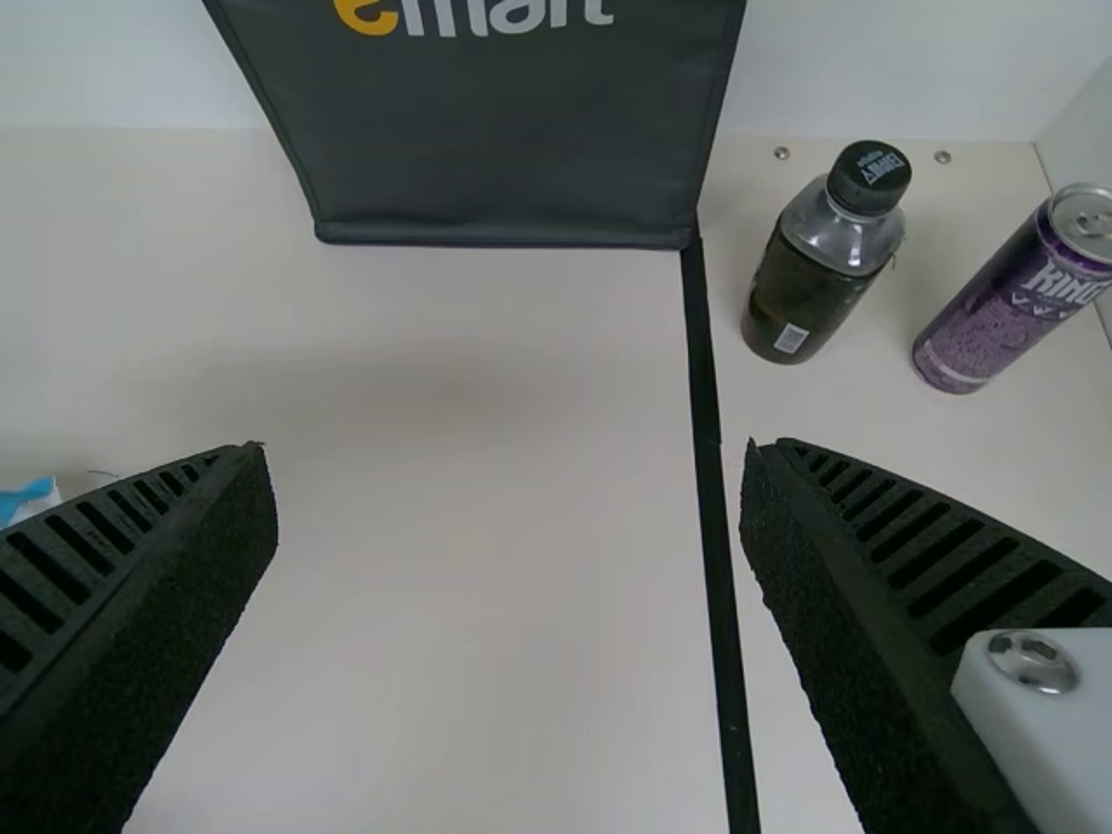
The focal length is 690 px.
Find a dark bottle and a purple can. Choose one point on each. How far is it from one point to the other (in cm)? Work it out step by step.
Dark bottle: pixel (824, 261), depth ≈ 39.4 cm
Purple can: pixel (1019, 294), depth ≈ 39.4 cm
Difference across the image ≈ 11.6 cm
Depth difference = 39.4 - 39.4 = 0.0 cm
Total distance = sqrt(difference across the image^2 + depth difference^2) = sqrt(11.6^2 + 0.0^2) = 11.6 cm
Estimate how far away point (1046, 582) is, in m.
0.07
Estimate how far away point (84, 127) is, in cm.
58.7
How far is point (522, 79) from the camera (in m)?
0.41
